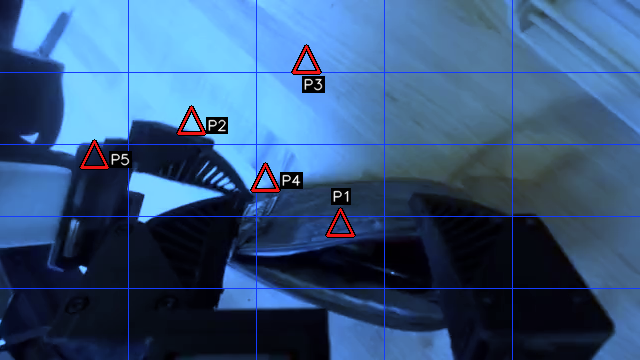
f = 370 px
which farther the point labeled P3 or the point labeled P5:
point labeled P3
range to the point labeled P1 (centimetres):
25.3
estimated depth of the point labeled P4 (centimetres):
38.3
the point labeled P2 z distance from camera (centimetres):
43.4
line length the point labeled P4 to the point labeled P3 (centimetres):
12.5
